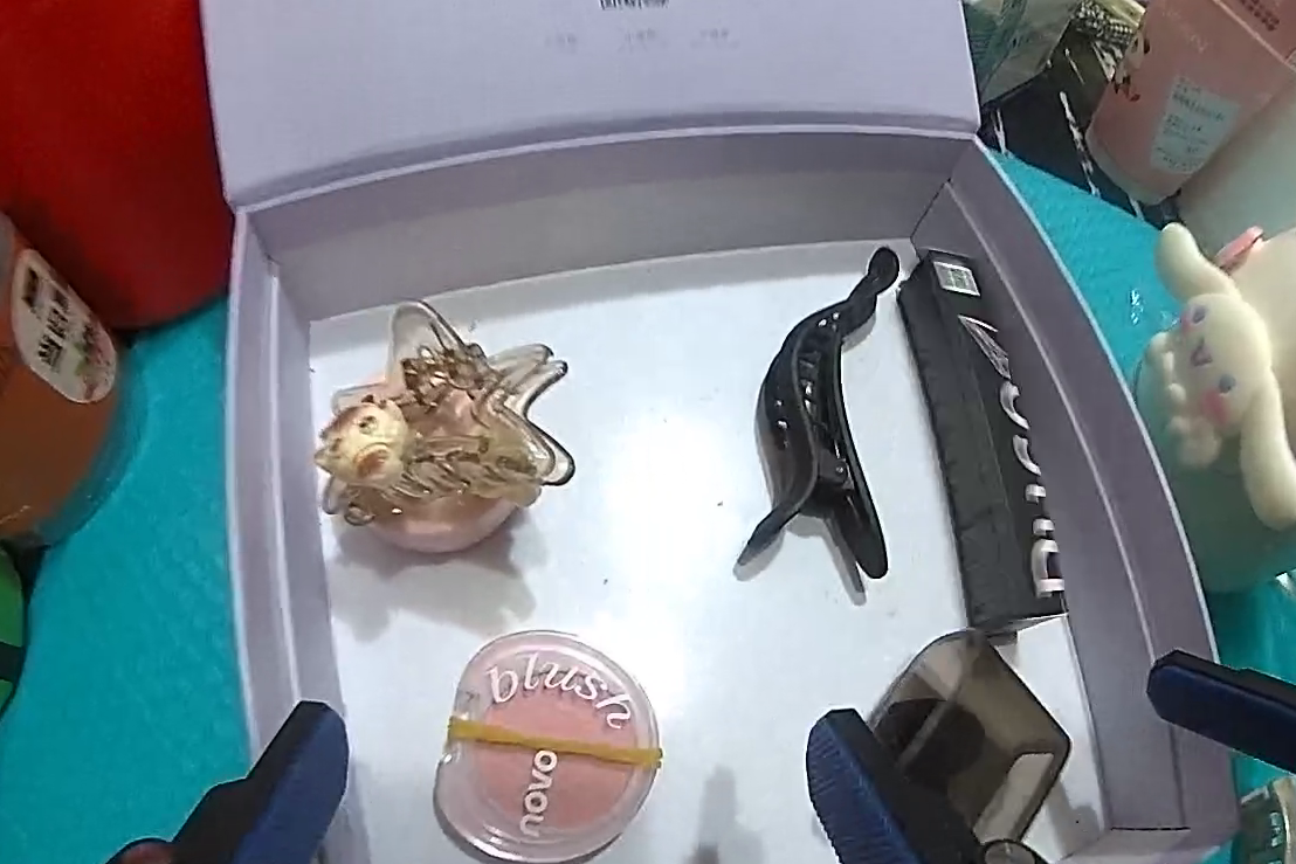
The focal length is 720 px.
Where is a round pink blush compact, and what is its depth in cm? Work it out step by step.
Location: (550, 750)
Edge pixels: (449, 726), (654, 778)
Size in pixels = sqrt((654 - 449)**2 + (778 - 726)**2) = 211 px
Physical size ~ 5.0 cm
Depth = focal length * physical size / size in pixels = 720 * 5.0 / 211 = 17.1 cm
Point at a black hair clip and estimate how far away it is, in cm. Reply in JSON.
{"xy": [804, 401], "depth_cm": 18.2}
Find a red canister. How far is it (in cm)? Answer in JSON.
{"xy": [43, 37], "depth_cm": 10.7}
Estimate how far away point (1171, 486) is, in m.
0.170
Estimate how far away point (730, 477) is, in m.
0.197
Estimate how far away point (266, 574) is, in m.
0.142
